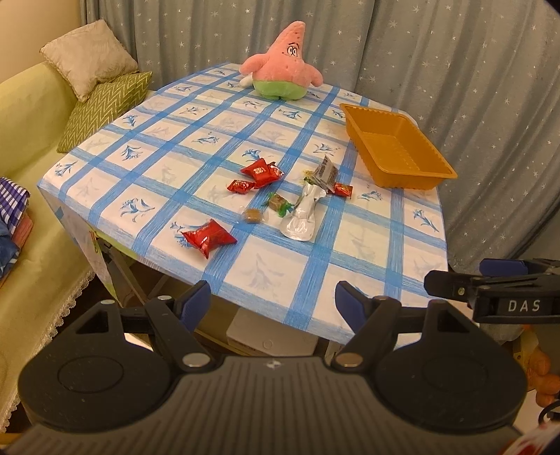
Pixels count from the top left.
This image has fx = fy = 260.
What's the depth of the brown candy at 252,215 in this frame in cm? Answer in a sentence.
The brown candy at 252,215 lies at roughly 38.9 centimetres from the camera.
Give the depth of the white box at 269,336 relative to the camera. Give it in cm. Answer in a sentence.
From the look of it, the white box at 269,336 is 73.3 centimetres from the camera.
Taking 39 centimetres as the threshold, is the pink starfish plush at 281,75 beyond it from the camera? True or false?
True.
